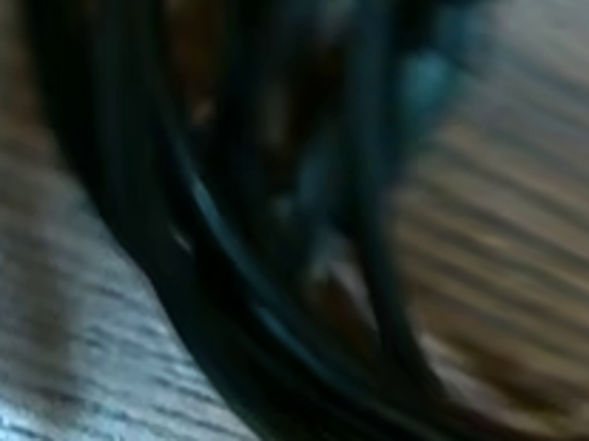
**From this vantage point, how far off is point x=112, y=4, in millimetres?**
About 91 millimetres.

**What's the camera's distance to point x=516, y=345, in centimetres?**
Roughly 11.4 centimetres.

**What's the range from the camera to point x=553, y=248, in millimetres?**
The camera is 110 millimetres from point x=553, y=248.

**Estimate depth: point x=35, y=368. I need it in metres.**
0.108 metres from the camera.

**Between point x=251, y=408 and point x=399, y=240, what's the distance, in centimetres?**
They're about 2.7 centimetres apart.

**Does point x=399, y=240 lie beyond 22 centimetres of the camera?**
nope

